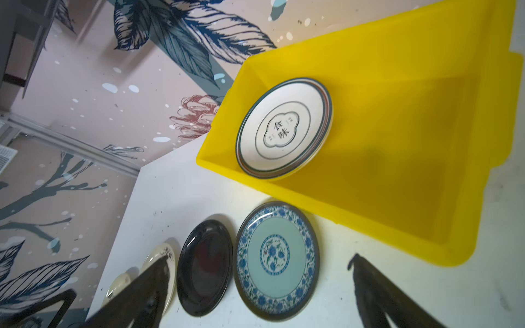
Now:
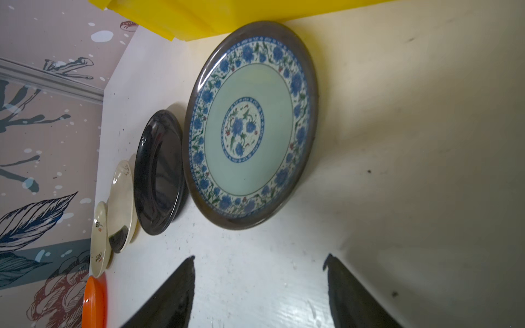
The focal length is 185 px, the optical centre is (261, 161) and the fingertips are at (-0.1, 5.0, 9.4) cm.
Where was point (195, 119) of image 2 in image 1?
[243, 237]
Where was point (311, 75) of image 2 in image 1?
[316, 245]
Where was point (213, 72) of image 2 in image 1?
[259, 213]
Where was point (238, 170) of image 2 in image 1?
[271, 279]
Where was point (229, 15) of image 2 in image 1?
[273, 190]
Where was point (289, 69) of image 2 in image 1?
[304, 232]
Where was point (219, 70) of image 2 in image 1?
[263, 213]
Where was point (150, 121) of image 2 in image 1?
[202, 224]
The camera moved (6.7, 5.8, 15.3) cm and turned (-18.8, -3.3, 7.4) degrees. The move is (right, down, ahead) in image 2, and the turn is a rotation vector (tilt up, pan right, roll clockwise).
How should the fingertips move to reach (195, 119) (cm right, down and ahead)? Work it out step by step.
Same point in image 1: (243, 237)
Lens distortion: small
Without the rotation = (243, 237) rotated by (18.8, 3.3, -7.4) degrees = (260, 173)
Shift in x = 260 - 195 = 65 px
Pixels from centre = 260 - 261 = -1 px
Depth = (focal length * move right - pixels from centre * move ahead) / shift = (185 * 6.7 - (-1) * 15.3) / 65 = (1239.5 - (-15.3)) / 65 = 1254.8 / 65 = 19.3 cm
Right of the camera ~ -7.0 cm
Down from the camera ~ -4.1 cm
From the fingertips = (right, down, depth) - fingertips = (-7.0, -4.1, 19.3) - (-0.1, 5.0, 9.4) = (-6.9, -9.1, 9.9) cm
Between the fingers? no
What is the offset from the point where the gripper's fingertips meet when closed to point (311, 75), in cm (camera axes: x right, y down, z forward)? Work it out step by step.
Same point in image 1: (316, 245)
Lens distortion: small, but non-square pixels can throw off triangulation
Estimated depth ~ 10.6 cm
Right of the camera ~ 2.8 cm
Down from the camera ~ -4.6 cm
From the fingertips = (right, down, depth) - fingertips = (2.8, -4.6, 10.6) - (-0.1, 5.0, 9.4) = (2.9, -9.6, 1.2) cm
Between the fingers? no
